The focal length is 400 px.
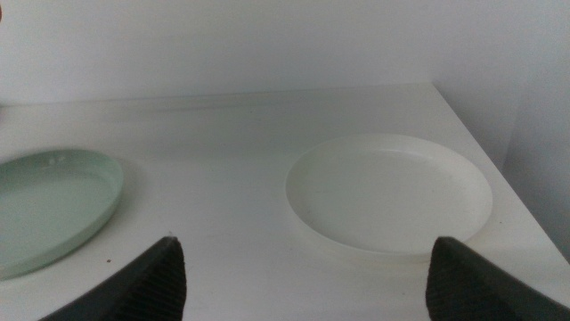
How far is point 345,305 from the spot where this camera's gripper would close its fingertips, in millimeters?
188

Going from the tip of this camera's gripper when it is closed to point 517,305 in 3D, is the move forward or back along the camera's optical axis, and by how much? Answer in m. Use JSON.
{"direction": "back", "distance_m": 0.040}

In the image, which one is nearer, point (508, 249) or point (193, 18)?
point (508, 249)

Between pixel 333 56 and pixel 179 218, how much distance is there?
13.57 inches

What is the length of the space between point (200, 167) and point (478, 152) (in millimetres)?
306

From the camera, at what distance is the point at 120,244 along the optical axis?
0.35 m

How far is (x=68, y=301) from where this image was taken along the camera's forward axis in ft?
1.00

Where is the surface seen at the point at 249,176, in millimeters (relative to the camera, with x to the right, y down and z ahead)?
(-38, 18, 432)

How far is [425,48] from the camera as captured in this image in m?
0.59

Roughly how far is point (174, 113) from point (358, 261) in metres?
0.37

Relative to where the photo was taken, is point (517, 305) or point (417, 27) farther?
point (417, 27)

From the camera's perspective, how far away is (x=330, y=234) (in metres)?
0.34

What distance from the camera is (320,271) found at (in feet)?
1.03

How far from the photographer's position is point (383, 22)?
0.57 meters

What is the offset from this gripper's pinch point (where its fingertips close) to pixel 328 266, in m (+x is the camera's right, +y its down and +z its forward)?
(0.027, 0.053, 0.200)

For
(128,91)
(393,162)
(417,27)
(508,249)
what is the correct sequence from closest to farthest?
(508,249) < (393,162) < (417,27) < (128,91)

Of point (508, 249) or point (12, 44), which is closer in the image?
point (508, 249)

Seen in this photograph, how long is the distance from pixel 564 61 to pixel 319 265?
1.442 feet

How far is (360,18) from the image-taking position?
0.56 meters

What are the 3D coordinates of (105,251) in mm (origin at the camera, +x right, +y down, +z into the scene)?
(-154, 78, 348)

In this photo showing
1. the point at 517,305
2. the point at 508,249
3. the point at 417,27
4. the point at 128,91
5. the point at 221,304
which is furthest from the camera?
the point at 128,91

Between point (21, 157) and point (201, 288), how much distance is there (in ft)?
0.97

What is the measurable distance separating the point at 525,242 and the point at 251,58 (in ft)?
1.40

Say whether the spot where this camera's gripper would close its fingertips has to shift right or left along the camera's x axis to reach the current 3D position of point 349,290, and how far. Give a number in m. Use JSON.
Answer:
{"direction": "right", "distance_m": 0.041}

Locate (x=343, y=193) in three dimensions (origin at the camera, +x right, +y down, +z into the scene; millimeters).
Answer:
(56, 32, 390)

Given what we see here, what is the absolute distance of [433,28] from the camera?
57.1cm

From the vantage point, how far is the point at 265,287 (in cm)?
30.5
